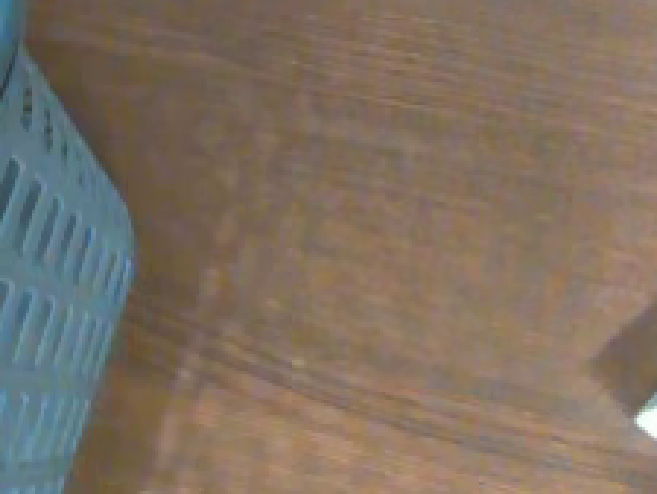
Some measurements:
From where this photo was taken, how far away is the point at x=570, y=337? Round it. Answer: About 0.48 metres.
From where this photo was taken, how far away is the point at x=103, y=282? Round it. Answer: About 0.44 metres.
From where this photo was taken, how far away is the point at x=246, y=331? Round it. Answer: About 0.50 metres.
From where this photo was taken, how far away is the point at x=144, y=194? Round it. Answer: About 0.52 metres.
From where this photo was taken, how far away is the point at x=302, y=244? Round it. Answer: About 0.50 metres.
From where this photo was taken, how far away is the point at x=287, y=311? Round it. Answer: About 0.50 metres.
